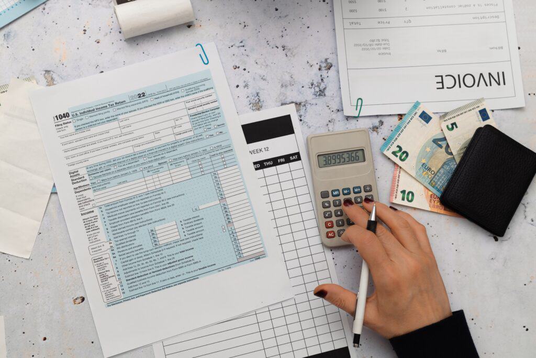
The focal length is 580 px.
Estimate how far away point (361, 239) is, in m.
0.57
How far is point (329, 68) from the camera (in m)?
0.63
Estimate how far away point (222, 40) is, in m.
0.62
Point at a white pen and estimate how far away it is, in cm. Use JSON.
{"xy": [363, 286], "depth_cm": 57.8}
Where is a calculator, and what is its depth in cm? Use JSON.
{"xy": [340, 179], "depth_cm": 60.8}
